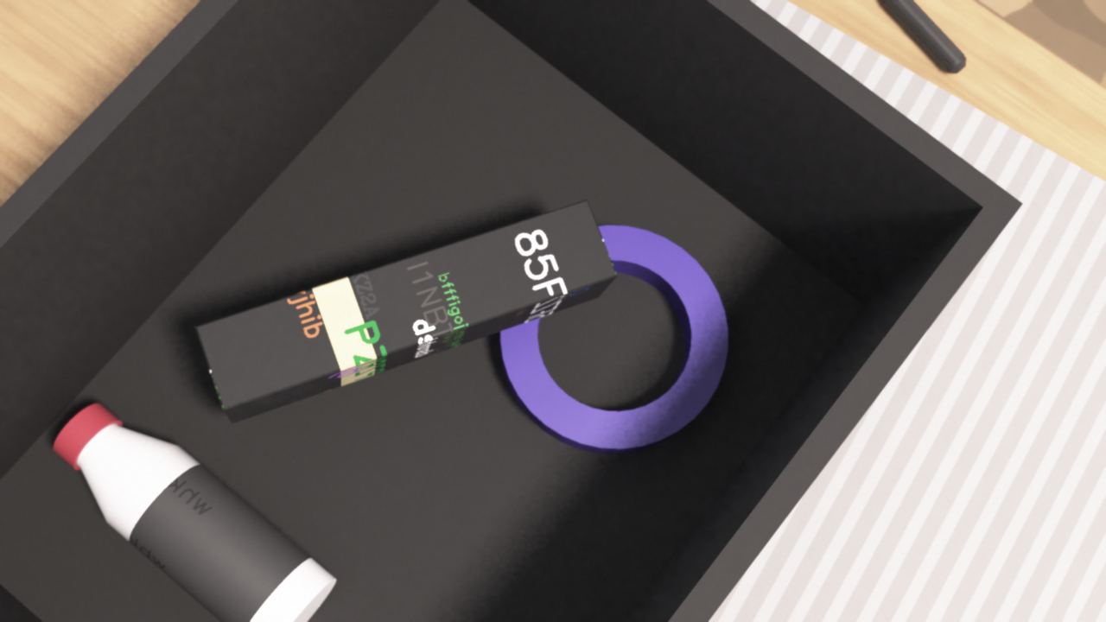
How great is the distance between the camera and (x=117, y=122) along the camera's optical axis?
48.0cm

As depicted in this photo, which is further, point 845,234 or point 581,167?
point 581,167

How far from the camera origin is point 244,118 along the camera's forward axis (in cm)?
57.0

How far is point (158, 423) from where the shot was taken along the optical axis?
2.038 ft

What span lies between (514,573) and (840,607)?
0.529ft

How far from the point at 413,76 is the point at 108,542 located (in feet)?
0.926

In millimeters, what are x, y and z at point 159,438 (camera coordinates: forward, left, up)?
(620, 195, -63)

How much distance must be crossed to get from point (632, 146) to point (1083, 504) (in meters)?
0.293

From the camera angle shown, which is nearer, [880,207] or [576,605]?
[880,207]

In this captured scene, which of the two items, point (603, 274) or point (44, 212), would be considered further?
point (603, 274)

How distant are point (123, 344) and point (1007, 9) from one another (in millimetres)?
1074

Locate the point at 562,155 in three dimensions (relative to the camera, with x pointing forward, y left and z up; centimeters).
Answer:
(66.1, -0.5, 8.2)

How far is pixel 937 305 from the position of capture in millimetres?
476

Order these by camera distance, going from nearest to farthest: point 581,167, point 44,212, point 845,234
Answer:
point 44,212 < point 845,234 < point 581,167

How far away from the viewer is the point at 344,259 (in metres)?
0.644

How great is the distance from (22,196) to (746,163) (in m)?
0.322

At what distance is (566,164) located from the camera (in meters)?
0.660

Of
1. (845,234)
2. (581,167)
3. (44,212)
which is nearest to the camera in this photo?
(44,212)

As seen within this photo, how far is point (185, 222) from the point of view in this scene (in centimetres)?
59.2

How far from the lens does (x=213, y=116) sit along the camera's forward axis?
54.3 cm

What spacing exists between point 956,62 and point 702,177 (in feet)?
0.503

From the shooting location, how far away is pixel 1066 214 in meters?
0.667

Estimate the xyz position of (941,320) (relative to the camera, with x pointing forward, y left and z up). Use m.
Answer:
(0.651, -0.202, -0.005)
